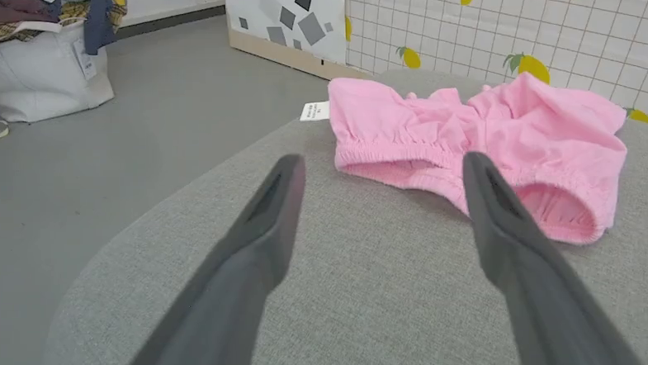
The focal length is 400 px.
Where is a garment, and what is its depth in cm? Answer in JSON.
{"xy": [541, 126], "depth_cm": 33.7}
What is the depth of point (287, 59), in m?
1.445
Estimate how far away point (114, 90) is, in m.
1.312
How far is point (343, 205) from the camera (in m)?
0.315
